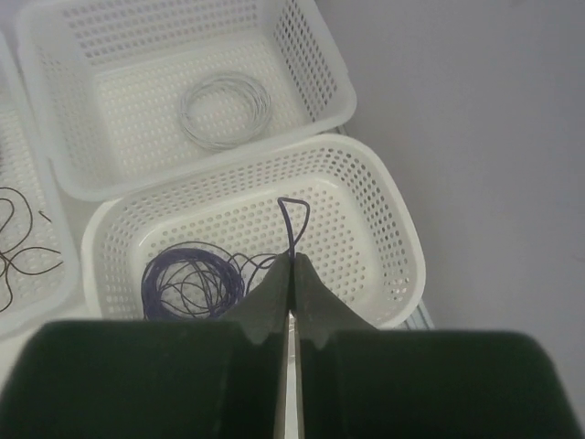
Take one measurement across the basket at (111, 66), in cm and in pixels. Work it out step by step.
Physical span ≈ 35.9 cm
Opposite edges: (36, 113), (323, 22)
Span in pixels = sqrt((323 - 36)^2 + (113 - 22)^2) = 301 px
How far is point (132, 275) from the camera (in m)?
0.436
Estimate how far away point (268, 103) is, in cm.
53.0
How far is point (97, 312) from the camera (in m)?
0.353
